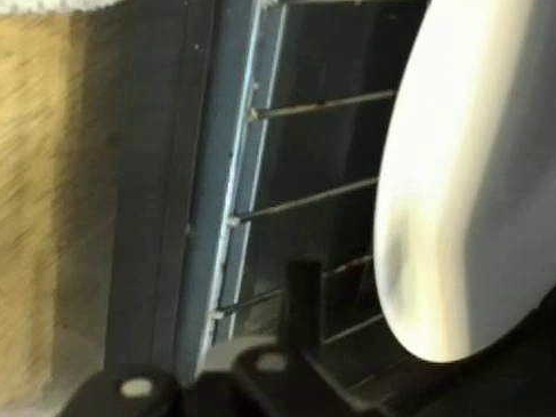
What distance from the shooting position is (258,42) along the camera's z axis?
0.233m

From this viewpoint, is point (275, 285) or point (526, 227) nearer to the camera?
point (526, 227)

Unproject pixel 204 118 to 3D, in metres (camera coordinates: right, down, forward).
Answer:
(-0.021, -0.027, 0.249)

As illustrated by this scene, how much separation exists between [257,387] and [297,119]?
174 mm

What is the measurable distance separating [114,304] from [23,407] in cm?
4.8

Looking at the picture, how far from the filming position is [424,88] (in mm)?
196

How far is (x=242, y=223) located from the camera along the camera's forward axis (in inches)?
10.12

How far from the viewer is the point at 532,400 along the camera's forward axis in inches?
12.36

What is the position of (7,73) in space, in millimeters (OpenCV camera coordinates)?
(-71, -36, 225)

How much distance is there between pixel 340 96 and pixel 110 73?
88 millimetres

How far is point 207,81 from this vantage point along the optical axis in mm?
243

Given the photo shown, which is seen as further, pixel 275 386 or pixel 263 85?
pixel 263 85

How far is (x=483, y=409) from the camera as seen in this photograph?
1.004ft

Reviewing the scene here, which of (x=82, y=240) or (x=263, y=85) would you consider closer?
(x=263, y=85)

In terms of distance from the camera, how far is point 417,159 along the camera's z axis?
20.3 cm

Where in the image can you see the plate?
(542,77)

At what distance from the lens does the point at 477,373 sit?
326 mm

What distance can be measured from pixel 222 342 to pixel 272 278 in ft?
0.096
